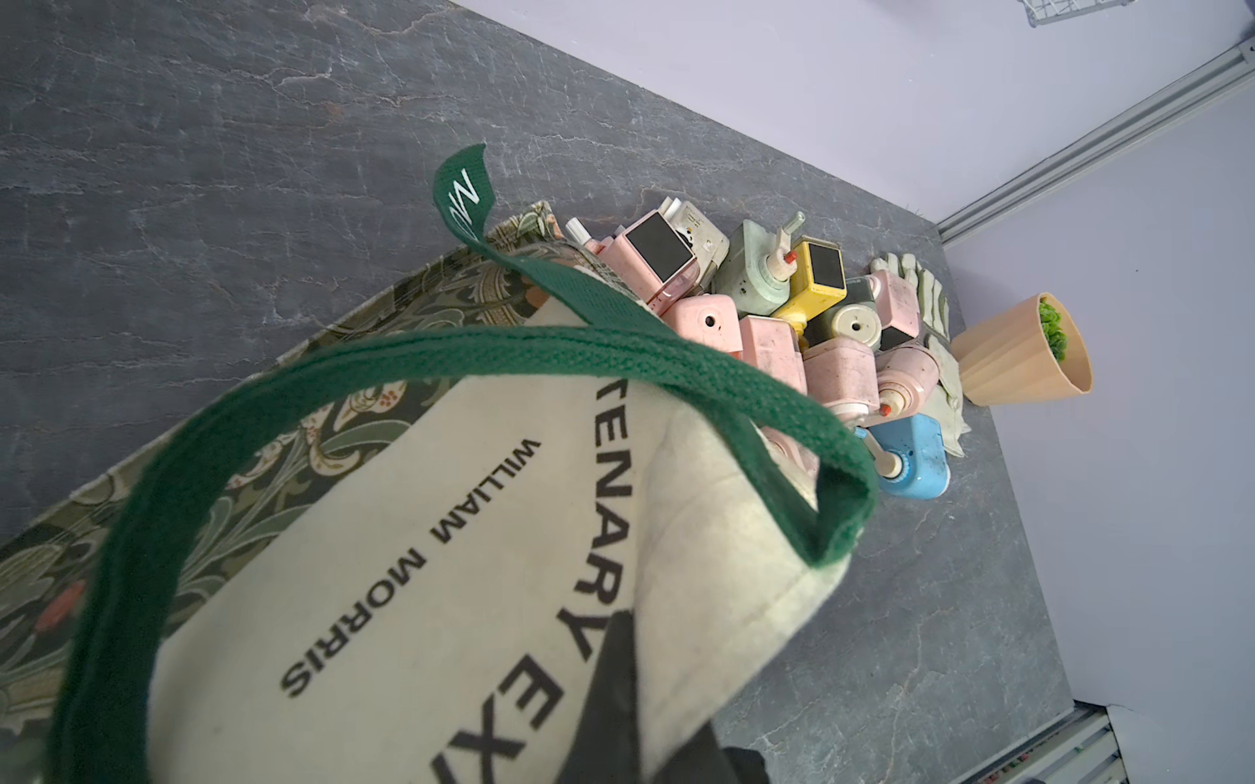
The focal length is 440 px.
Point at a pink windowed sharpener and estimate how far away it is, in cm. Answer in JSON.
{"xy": [703, 317], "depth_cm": 32.8}
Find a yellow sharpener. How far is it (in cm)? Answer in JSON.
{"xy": [817, 289], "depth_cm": 40.3}
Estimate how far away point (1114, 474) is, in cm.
59.1
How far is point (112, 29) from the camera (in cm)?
27.7
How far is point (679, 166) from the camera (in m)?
0.49
